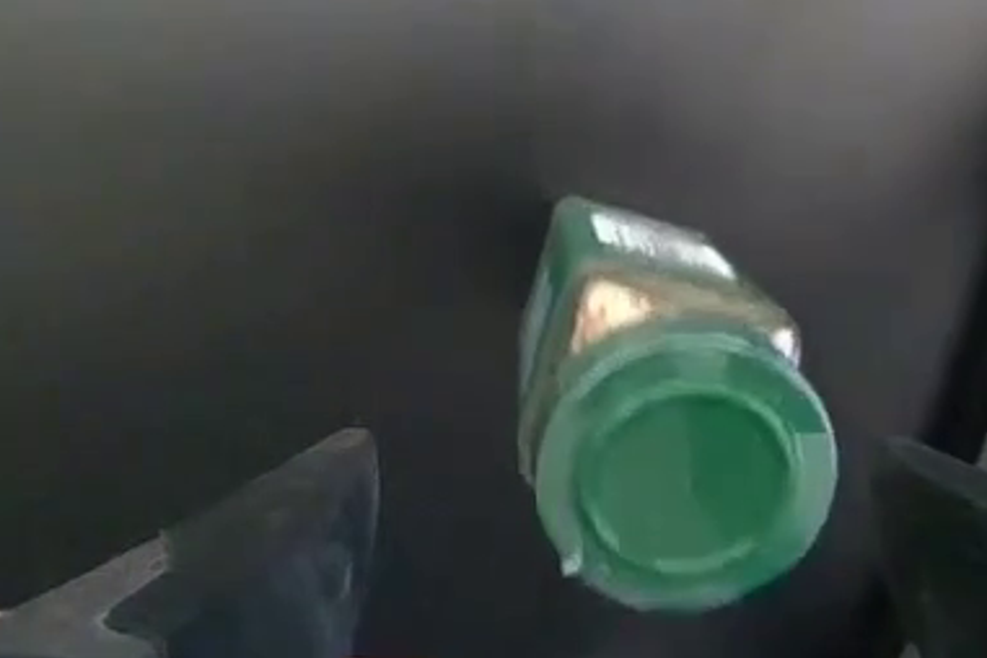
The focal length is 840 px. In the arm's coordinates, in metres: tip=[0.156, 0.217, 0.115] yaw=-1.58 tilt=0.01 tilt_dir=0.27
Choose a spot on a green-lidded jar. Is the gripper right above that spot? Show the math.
Green-lidded jar: at (672, 436)
Going straight down, the gripper lands at: (618, 407)
Error right in the picture ≈ 0.009 m
Error up in the picture ≈ -0.005 m
Picture right, in the arm's axes = (cos(yaw), sin(yaw)) = (cos(-1.58), sin(-1.58)) = (-0.009, -1.000)
Picture up, in the arm's axes = (-sin(yaw), cos(yaw)) = (1.000, -0.009)
Move = error right × picture right + error up × picture up = 0.009 × (-0.009, -1.000) + (-0.005) × (1.000, -0.009) = (-0.005, -0.009) m
Goal = tip + move = (0.156, 0.217) + (-0.005, -0.009) = (0.151, 0.208) m
Length of the move = √((-0.005)² + (-0.009)²) = 0.010 m
Lined up (within 0.02 m)? 0.010 < 0.02, so yes
